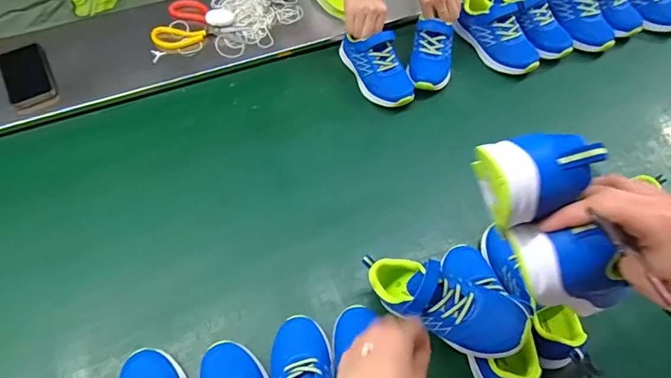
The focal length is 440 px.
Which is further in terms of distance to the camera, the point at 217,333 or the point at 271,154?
the point at 271,154

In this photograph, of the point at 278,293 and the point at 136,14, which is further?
the point at 136,14

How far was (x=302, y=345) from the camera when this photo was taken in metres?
0.554

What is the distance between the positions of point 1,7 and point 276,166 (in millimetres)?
1383

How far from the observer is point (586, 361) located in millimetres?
524

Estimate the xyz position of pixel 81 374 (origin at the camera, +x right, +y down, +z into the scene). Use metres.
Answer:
(-0.336, 0.245, 0.582)

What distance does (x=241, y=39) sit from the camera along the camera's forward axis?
865 mm

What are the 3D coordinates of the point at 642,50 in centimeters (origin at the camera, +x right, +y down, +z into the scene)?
(64.6, -29.1, 92.3)

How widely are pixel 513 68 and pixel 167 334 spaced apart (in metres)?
0.754

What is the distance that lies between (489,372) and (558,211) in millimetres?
296

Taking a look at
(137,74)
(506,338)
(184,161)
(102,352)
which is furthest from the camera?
(137,74)

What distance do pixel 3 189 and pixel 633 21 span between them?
1.181 metres

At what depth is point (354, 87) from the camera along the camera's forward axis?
83.2cm

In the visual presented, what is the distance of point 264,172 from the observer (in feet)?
2.560

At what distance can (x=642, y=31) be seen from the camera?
2.968 feet

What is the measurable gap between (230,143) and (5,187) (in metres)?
0.348

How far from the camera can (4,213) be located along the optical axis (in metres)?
0.670

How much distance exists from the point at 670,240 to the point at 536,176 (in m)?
0.092

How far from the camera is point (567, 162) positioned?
32.2 centimetres

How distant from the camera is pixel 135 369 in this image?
1.798ft

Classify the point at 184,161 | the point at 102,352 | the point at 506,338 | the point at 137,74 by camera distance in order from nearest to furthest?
the point at 506,338, the point at 102,352, the point at 184,161, the point at 137,74

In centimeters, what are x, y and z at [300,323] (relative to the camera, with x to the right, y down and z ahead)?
(-4.6, 17.7, 57.9)

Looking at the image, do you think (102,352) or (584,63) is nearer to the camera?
(102,352)
